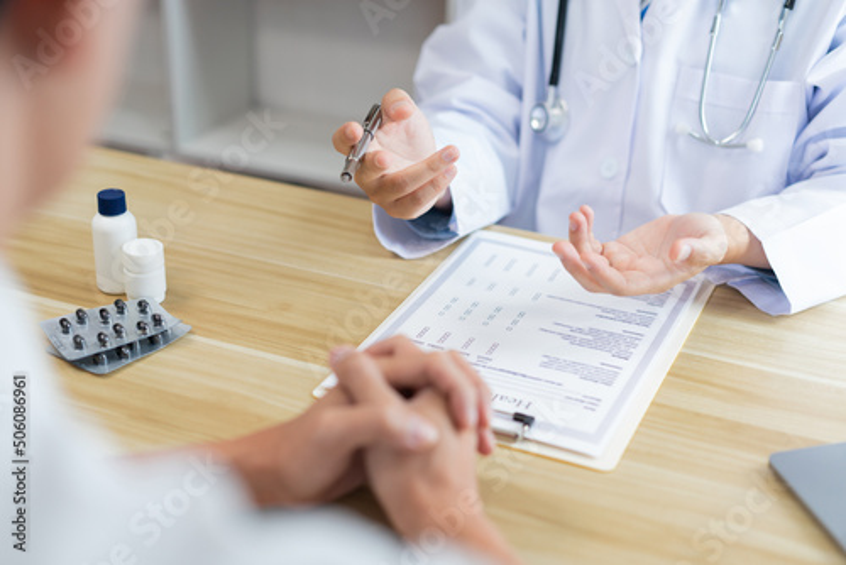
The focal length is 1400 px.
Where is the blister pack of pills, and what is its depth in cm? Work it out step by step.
Location: (112, 334)
Opposite edges: (51, 342), (190, 327)
Apparent size = √((190 - 51)² + (342 - 327)²) = 140 px
Real size ≈ 10.7 cm
Distance from the camera = focal length × real size / apparent size = 1400 × 10.7 / 140 = 107.0 cm
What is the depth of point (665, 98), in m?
1.40
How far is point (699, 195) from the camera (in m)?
1.41
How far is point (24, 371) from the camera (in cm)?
80.6
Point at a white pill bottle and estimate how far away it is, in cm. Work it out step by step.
Location: (112, 239)
Opposite edges: (109, 293), (114, 188)
Apparent size = √((114 - 109)² + (293 - 188)²) = 105 px
Real size ≈ 8.6 cm
Distance from the camera = focal length × real size / apparent size = 1400 × 8.6 / 105 = 114.7 cm
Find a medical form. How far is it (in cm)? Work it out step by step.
Location: (550, 340)
Opposite edges: (418, 290), (659, 384)
Apparent size = √((659 - 418)² + (384 - 290)²) = 259 px
Real size ≈ 20.6 cm
Distance from the camera = focal length × real size / apparent size = 1400 × 20.6 / 259 = 111.4 cm
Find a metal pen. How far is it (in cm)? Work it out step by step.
Location: (362, 142)
Opposite edges: (344, 181), (379, 104)
Apparent size = √((379 - 344)² + (181 - 104)²) = 85 px
Real size ≈ 7.5 cm
Distance from the camera = focal length × real size / apparent size = 1400 × 7.5 / 85 = 123.5 cm
